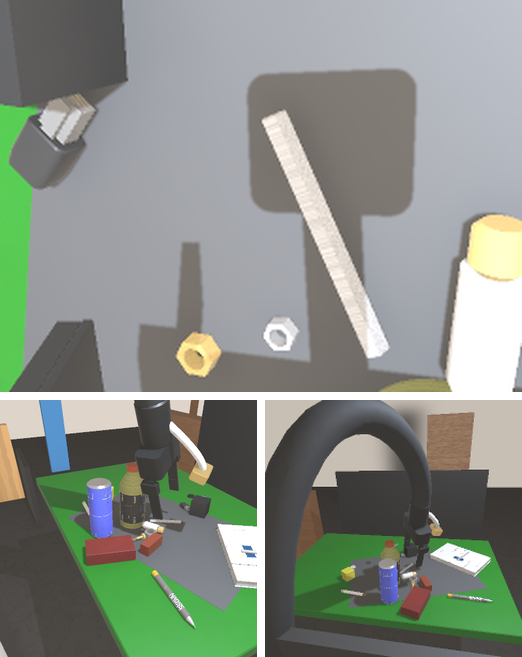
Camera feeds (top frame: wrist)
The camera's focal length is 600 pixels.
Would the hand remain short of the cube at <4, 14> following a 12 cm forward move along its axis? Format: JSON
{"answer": false}
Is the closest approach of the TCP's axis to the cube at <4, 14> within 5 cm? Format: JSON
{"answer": false}
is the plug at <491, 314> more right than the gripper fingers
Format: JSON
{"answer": true}
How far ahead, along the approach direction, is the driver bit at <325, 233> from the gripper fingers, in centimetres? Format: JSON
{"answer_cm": 7.3}
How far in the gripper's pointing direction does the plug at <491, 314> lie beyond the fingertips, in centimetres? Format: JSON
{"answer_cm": 4.5}
